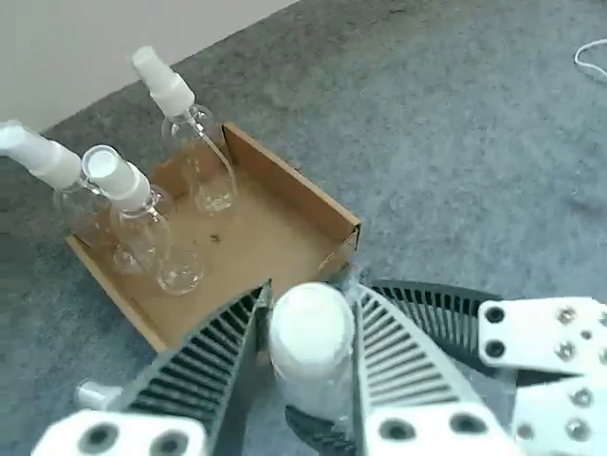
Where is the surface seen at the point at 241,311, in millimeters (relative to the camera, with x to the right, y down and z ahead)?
(-17, 23, 118)

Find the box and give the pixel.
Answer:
[295, 185]

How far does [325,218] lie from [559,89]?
0.252 meters

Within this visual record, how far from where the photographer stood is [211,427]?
78 mm

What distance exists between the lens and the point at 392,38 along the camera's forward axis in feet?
1.503

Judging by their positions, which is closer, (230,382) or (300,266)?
(230,382)

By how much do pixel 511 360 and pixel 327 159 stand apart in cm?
28.0

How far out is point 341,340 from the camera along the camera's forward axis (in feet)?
0.387

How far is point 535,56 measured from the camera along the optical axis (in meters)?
0.419

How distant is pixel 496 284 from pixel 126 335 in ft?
0.893

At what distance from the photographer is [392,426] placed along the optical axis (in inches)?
2.89

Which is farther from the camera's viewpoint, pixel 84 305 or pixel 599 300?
pixel 84 305

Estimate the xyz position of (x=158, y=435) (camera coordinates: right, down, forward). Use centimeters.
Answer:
(-2.4, 3.5, 7.2)

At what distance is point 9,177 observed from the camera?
418 millimetres

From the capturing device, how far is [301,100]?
1.393 ft

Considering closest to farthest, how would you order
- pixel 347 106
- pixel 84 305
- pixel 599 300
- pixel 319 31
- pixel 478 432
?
1. pixel 478 432
2. pixel 599 300
3. pixel 84 305
4. pixel 347 106
5. pixel 319 31

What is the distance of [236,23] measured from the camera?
1.563 feet

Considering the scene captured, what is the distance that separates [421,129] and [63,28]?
329mm
